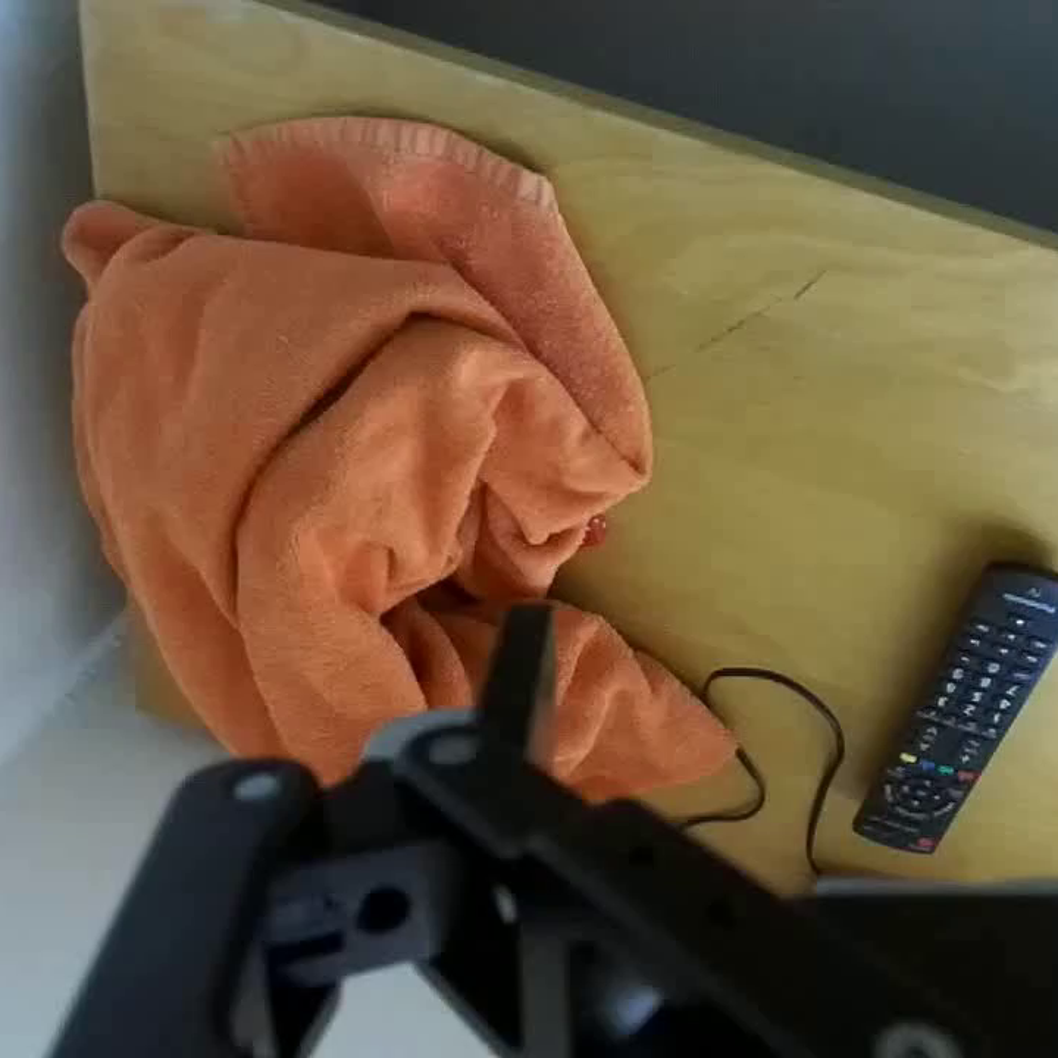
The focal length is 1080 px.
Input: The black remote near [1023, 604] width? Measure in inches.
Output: About 1.9 inches.
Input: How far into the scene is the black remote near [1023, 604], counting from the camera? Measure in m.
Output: The camera is 0.524 metres from the black remote near [1023, 604].
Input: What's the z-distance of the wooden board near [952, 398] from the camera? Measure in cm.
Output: 49.1 centimetres.
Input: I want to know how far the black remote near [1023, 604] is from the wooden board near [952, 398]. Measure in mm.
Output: Roughly 111 millimetres in a straight line.
